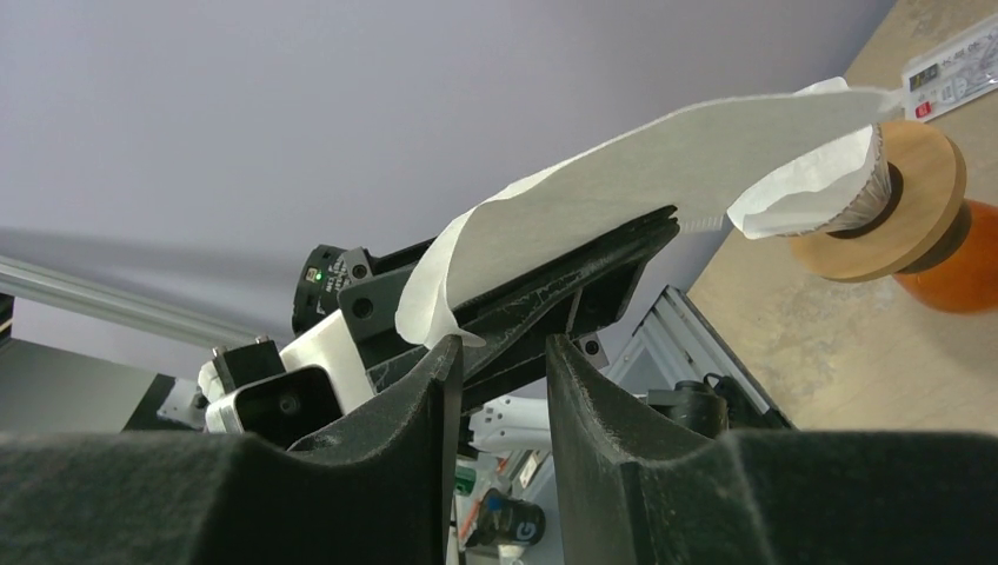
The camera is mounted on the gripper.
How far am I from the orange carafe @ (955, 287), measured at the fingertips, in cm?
42.1 cm.

